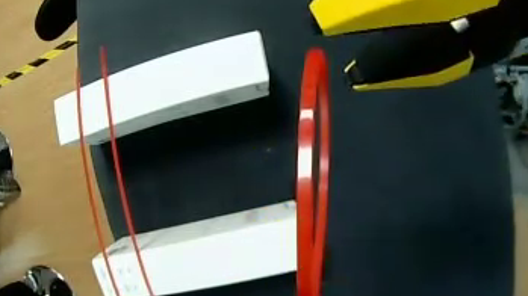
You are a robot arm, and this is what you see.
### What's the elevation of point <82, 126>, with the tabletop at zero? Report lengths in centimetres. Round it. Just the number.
11

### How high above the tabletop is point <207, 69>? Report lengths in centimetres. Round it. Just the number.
11

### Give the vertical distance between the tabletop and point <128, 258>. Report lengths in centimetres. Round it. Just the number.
11

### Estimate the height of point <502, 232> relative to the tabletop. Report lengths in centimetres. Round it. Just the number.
0

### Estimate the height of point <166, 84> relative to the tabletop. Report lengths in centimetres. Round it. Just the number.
11

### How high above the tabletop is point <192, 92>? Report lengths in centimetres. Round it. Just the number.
11

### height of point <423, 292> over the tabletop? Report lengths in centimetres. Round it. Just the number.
0

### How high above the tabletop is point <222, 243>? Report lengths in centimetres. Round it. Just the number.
11

